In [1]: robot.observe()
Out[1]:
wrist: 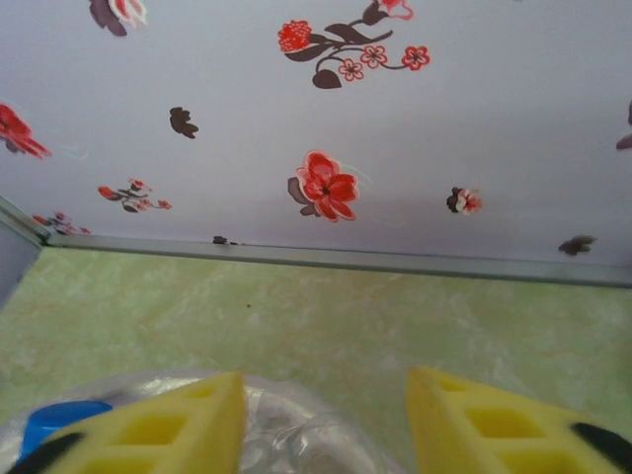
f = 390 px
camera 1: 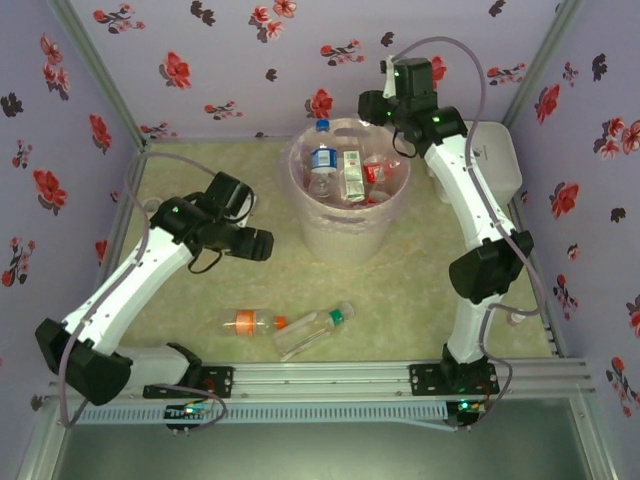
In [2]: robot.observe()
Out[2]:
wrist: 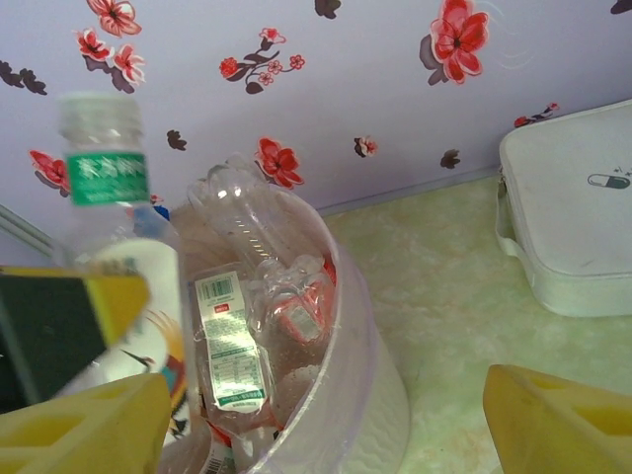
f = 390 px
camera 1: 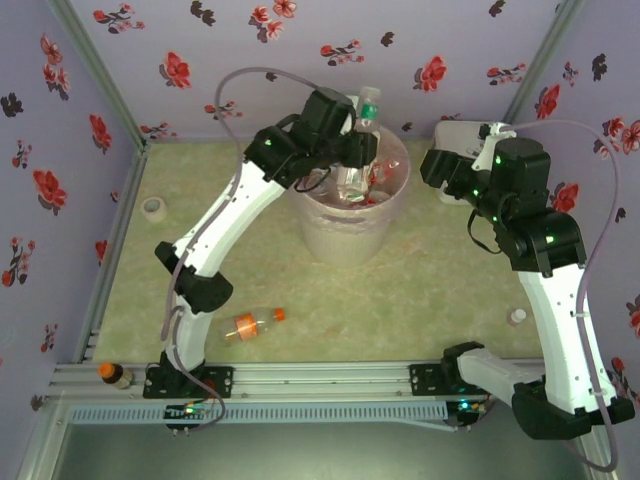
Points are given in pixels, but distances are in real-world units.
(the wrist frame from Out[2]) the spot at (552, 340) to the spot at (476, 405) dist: 119 millimeters.
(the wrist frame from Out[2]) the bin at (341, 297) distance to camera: 240 millimeters.
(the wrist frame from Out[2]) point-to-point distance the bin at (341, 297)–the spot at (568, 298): 323 millimeters.
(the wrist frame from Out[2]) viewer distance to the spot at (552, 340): 449 millimeters.
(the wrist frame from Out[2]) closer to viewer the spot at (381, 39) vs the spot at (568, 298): The spot at (568, 298).
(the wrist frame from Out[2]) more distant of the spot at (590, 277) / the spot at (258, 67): The spot at (258, 67).
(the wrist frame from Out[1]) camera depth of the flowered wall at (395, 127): 361 millimeters.
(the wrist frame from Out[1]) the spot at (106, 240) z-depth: 680 millimeters.
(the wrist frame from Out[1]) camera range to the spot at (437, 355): 429 millimeters.
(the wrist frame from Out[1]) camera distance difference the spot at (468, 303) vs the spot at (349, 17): 166 millimeters.
